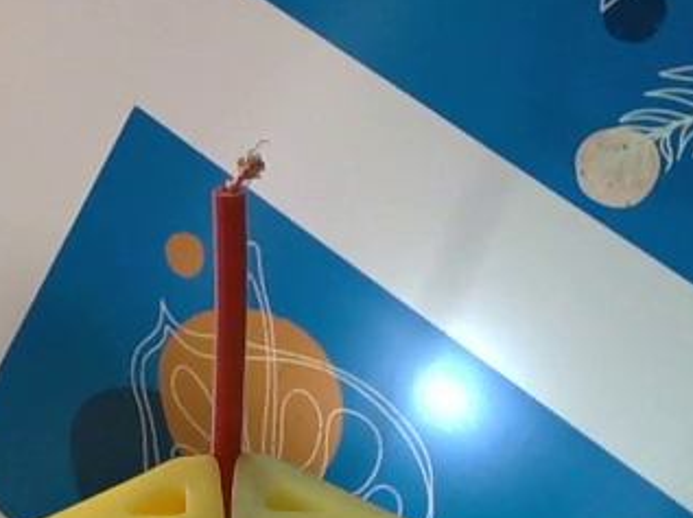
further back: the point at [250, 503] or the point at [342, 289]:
The point at [342, 289]
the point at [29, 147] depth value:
68.3 centimeters
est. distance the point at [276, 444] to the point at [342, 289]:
14.2 centimeters
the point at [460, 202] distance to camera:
59.6 centimeters
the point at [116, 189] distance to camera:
67.0 centimeters
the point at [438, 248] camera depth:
60.9 centimeters
